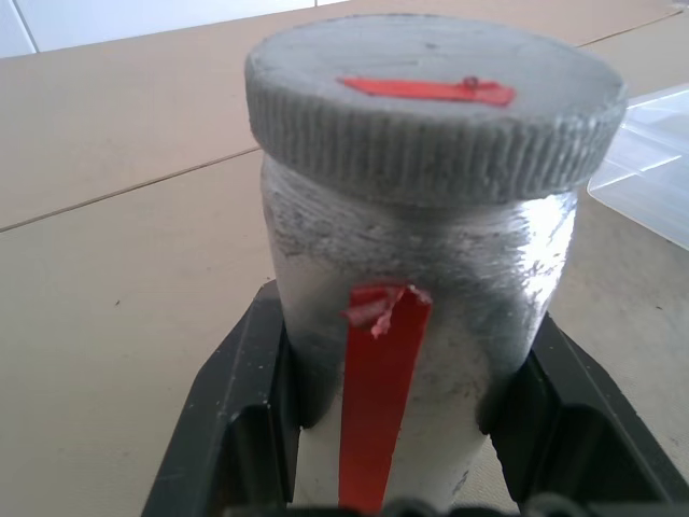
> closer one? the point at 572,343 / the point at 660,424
the point at 572,343
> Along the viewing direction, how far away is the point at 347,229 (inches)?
approx. 2.1 inches
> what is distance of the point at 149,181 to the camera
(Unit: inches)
approx. 9.6 inches
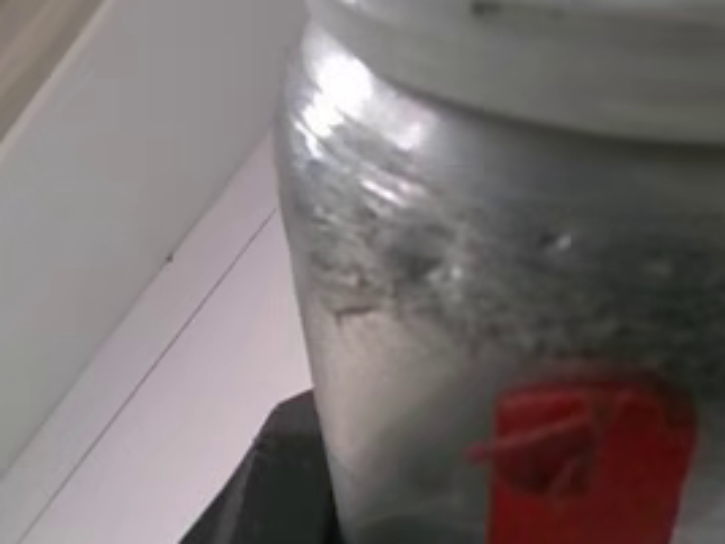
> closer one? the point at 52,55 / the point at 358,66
the point at 358,66
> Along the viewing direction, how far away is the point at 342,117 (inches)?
approx. 2.3 inches
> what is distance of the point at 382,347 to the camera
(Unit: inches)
approx. 2.3 inches
